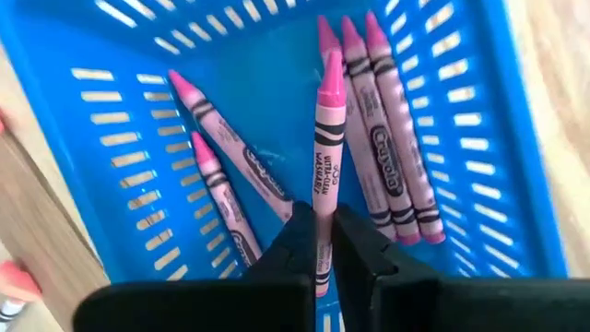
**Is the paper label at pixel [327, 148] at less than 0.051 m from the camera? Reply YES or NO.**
NO.

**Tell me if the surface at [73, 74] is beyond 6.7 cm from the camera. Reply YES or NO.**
YES.

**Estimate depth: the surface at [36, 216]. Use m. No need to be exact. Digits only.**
0.15

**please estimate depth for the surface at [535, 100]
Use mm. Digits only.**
116

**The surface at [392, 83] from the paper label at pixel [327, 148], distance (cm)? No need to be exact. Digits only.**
4

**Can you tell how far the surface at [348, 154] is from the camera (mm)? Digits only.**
126

